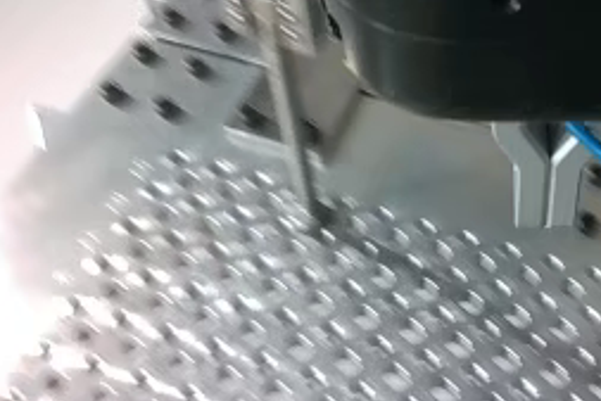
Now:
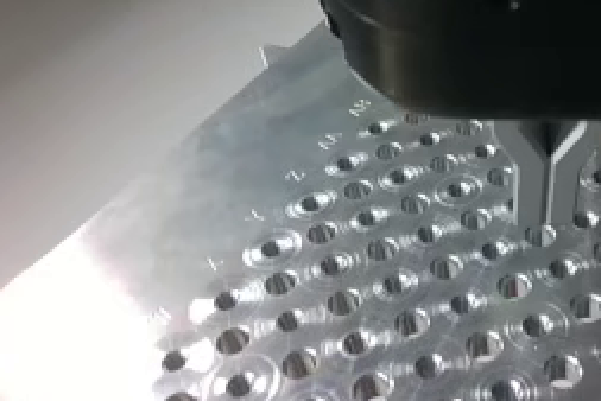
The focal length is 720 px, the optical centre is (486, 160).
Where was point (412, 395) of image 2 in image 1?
out of view
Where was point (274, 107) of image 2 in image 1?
[41, 201]
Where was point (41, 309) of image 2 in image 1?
out of view
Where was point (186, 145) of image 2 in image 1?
out of view
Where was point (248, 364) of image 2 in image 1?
out of view
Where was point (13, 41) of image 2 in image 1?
out of view
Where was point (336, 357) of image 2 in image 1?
out of view
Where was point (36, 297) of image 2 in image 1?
out of view
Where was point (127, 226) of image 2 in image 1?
out of view
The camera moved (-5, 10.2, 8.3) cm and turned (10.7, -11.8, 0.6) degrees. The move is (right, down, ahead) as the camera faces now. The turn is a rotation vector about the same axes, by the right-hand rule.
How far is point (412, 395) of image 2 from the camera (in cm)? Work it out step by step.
Same point in image 1: out of view, so can't triangulate
Depth by eye ≈ 16.7 cm
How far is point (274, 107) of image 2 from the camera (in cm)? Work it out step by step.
Same point in image 1: (41, 201)
Lens distortion: small
Without the rotation = (41, 201) rotated by (-10.7, 11.8, -0.6) degrees = (218, 332)
Shift in y = 332 - 107 = 225 px
Pixels from centre = 332 - 160 = 172 px
Depth = (focal length × move down - pixels from centre × move ahead) / shift = (720 × 10.2 - 172 × 8.3) / 225 = (7344 - 1427.6) / 225 = 5916.4 / 225 = 26.3 cm
